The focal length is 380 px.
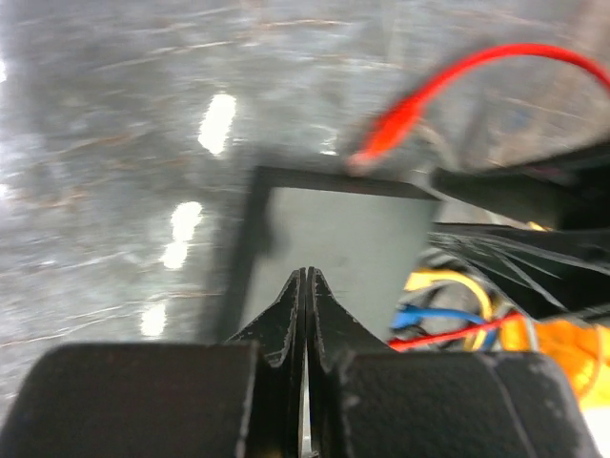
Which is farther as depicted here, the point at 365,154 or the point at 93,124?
the point at 365,154

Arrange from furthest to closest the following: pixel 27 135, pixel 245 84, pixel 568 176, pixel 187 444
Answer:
pixel 568 176
pixel 245 84
pixel 27 135
pixel 187 444

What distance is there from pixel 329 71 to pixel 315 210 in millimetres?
59

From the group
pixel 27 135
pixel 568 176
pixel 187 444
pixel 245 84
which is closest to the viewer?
pixel 187 444

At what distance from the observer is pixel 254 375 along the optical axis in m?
0.035

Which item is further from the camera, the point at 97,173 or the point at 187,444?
the point at 97,173

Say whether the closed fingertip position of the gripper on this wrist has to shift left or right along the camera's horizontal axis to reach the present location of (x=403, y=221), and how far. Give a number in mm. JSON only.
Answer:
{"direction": "right", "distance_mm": 49}

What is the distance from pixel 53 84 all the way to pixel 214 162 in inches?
2.29

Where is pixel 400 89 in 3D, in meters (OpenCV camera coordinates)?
(0.044, -0.069, 0.181)

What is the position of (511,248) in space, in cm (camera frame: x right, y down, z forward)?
(9.8, 0.9, 18.2)

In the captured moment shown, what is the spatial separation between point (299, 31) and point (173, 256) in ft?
0.348

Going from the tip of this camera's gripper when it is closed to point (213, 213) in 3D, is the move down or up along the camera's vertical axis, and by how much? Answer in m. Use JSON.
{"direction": "up", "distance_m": 0.026}

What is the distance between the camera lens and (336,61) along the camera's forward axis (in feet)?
0.516

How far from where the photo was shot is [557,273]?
183 mm

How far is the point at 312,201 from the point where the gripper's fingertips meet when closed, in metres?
0.031

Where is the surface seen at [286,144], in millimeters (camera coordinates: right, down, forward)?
(-11, -38, 165)

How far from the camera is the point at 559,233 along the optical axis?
16.5 centimetres

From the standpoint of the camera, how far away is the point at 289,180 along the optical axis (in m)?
0.157

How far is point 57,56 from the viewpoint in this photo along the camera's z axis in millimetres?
111

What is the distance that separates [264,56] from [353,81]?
44 mm

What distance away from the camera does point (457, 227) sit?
198 millimetres

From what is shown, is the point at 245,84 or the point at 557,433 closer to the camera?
the point at 557,433

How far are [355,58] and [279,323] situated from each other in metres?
0.122

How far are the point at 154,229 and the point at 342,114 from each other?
9.7 cm

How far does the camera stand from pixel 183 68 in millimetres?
129

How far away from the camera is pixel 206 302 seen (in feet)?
0.612

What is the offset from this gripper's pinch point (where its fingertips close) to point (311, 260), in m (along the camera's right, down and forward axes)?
(0.002, -0.005, 0.023)
